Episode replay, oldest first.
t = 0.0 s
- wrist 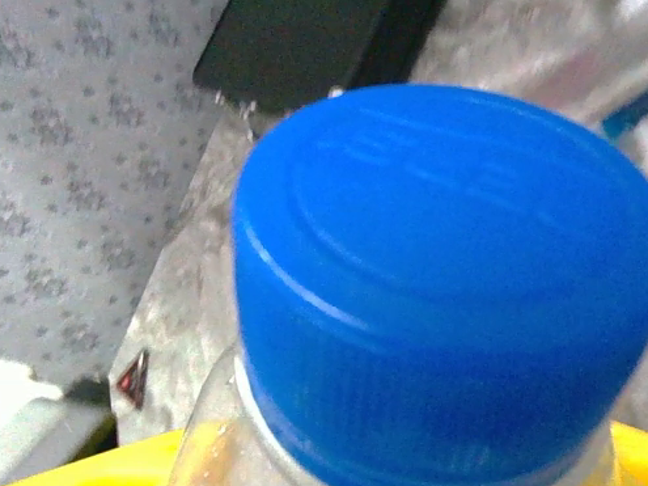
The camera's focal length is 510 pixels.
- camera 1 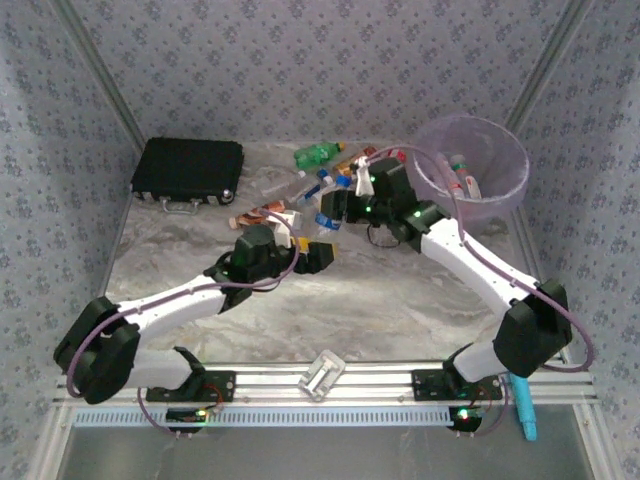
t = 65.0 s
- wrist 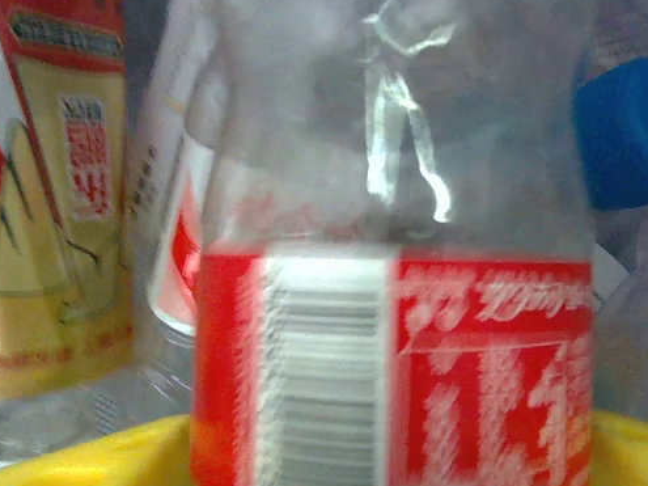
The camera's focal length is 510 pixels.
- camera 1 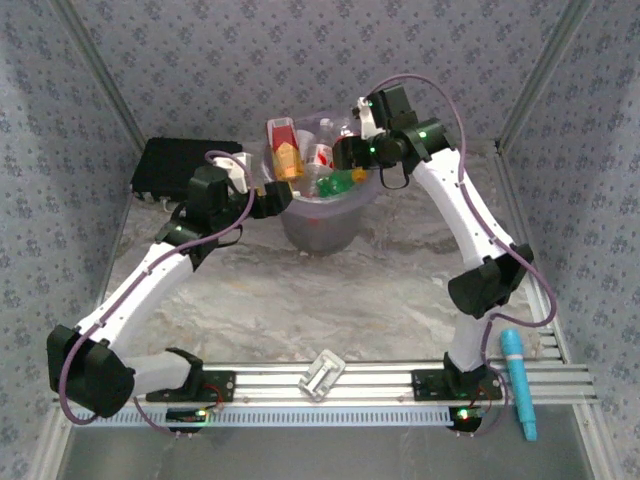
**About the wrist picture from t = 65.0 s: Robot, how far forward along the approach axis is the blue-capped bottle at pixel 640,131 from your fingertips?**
32 mm

